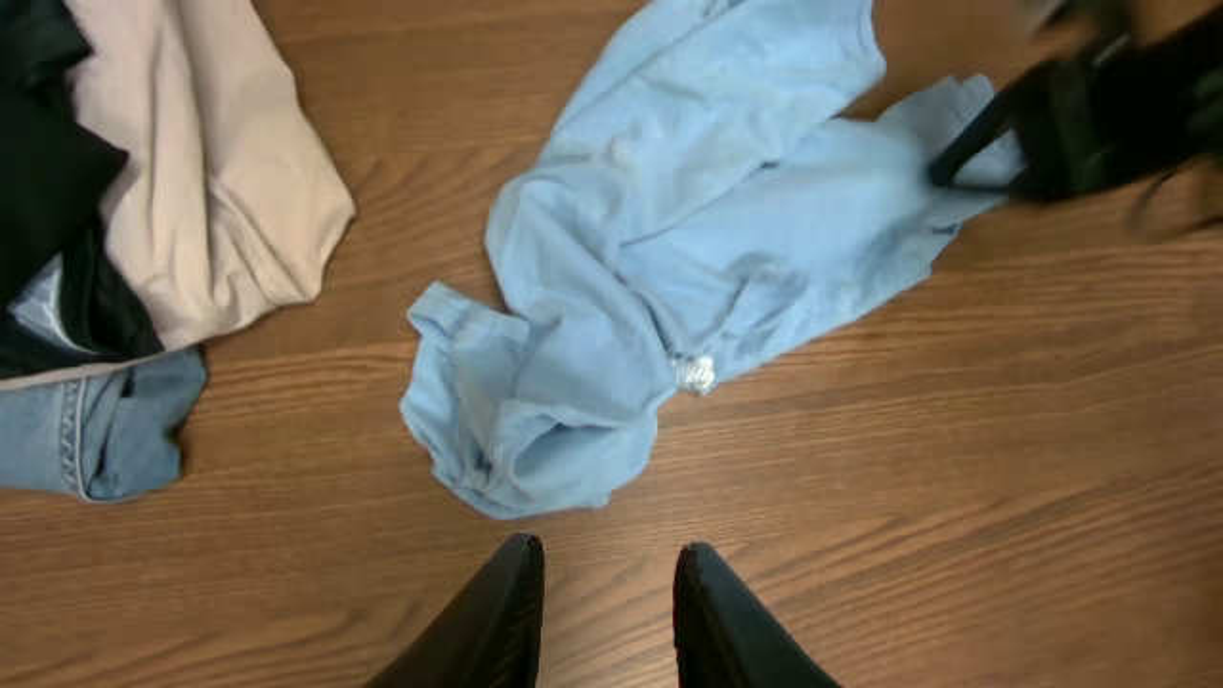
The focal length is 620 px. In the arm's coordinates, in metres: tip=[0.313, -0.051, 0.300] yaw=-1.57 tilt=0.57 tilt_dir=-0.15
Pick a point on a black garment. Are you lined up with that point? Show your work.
Black garment: pixel (62, 165)
Going straight down, the gripper lands at: (567, 453)
Error right in the picture ≈ -0.239 m
Error up in the picture ≈ 0.136 m
Picture right, in the arm's axes = (cos(yaw), sin(yaw)) = (cos(-1.57), sin(-1.57)) = (0.001, -1.000)
Picture up, in the arm's axes = (-sin(yaw), cos(yaw)) = (1.000, 0.001)
Move = error right · picture right + error up · picture up = -0.239 · (0.001, -1.000) + 0.136 · (1.000, 0.001) = (0.136, 0.239) m
Goal = tip + move = (0.313, -0.051) + (0.136, 0.239) = (0.449, 0.188) m
Length of the move = √(0.136² + 0.239²) = 0.275 m
Lined up (within 0.02 m)? 0.275 ≥ 0.02, so no
